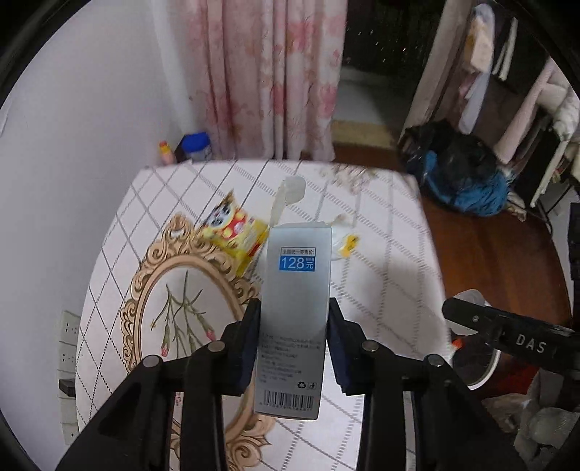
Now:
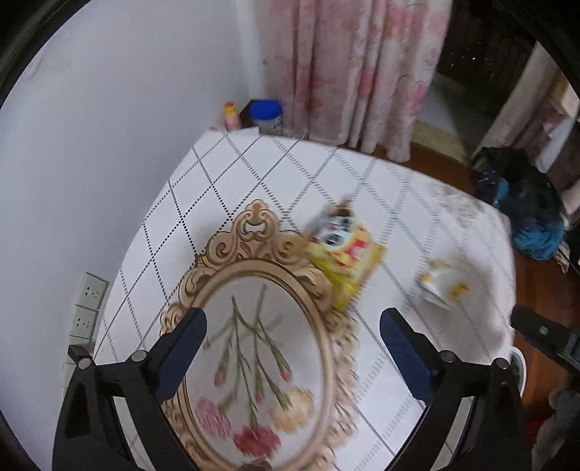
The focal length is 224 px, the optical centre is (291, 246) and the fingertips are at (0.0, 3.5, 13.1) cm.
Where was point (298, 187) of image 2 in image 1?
[207, 197]
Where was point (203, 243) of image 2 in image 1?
[143, 252]
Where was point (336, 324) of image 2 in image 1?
[241, 289]
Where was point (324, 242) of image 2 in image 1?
[211, 225]
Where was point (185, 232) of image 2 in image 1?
[130, 247]
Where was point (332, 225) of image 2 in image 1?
[218, 212]
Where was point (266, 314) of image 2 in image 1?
[191, 292]
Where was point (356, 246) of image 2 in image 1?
[237, 223]
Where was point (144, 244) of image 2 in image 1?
[104, 263]
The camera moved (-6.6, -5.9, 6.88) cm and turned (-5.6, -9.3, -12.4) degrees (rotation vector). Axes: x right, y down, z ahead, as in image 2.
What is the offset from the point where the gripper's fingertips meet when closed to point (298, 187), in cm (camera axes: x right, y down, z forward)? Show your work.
Match in image 1: (207, 197)
Lens distortion: too large to triangulate
Depth ≈ 26.9 cm
Right of the camera ≈ 0.9 cm
Down from the camera ≈ -7.4 cm
Offset = (right, down, depth) - fingertips = (0.9, -7.4, 26.9) - (0.0, 3.5, 13.1) = (0.9, -10.9, 13.8) cm
Between the fingers? no
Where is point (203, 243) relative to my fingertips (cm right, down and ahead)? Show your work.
Match in image 1: (143, 252)
Lens distortion: too large to triangulate
Depth ≈ 24.4 cm
Right of the camera ≈ -10.2 cm
Down from the camera ≈ -0.4 cm
Offset = (right, down, depth) - fingertips = (-10.2, -0.4, 24.4) - (0.0, 3.5, 13.1) = (-10.2, -3.9, 11.3) cm
Between the fingers? no
